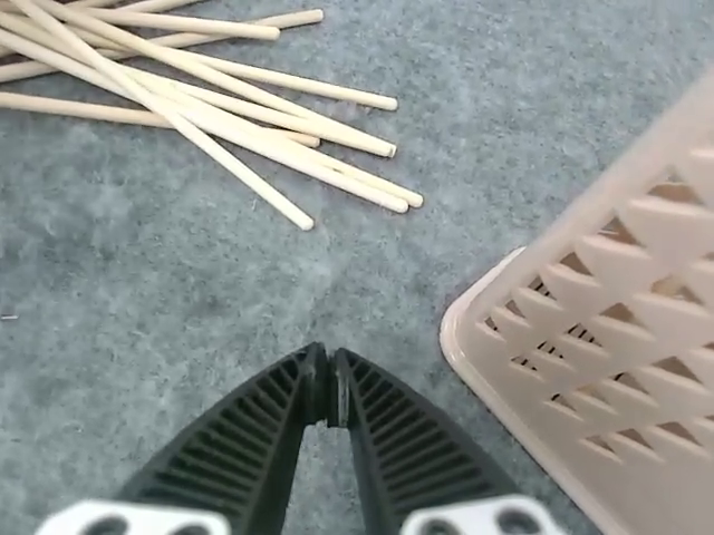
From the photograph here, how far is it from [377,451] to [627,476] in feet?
0.340

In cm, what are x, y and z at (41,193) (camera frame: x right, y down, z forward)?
(-11.4, -2.6, 18.7)

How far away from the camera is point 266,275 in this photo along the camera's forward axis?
187mm

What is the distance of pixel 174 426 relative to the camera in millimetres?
162

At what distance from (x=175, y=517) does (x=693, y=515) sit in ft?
0.464

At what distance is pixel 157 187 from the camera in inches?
7.63

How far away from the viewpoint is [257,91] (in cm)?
21.5

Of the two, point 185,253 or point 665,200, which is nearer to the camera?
point 665,200

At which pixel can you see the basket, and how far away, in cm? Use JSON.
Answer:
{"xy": [537, 268], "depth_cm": 13.4}

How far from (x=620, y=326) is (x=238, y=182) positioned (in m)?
0.143

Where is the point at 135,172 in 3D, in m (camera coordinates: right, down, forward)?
(-0.083, -0.036, 0.195)

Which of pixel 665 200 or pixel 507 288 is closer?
pixel 665 200

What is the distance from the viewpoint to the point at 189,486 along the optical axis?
3.23 inches

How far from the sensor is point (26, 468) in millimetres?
150

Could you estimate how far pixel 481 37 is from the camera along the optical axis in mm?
259

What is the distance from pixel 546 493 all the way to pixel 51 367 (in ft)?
0.557

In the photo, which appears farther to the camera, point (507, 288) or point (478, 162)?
point (478, 162)

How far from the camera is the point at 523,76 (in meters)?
0.253
